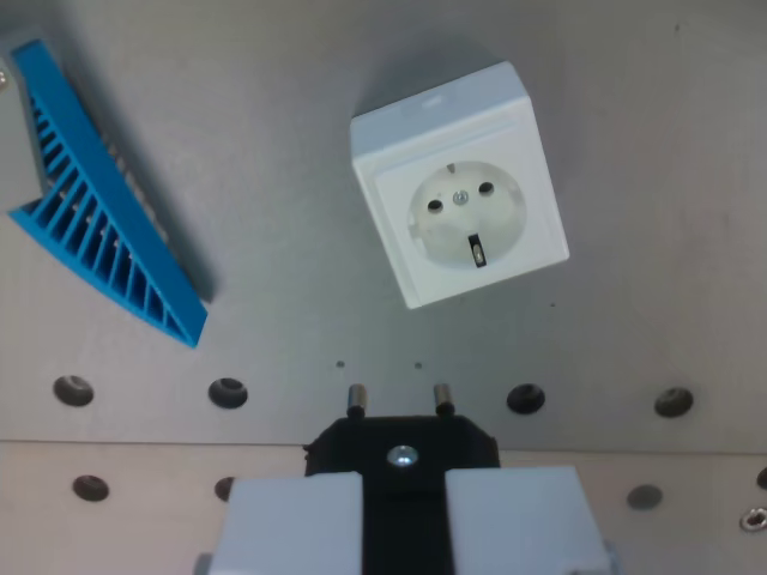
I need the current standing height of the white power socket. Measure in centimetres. approximately 5.1 cm
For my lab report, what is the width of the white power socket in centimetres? approximately 5.9 cm
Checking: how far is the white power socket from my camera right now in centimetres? approximately 25.3 cm
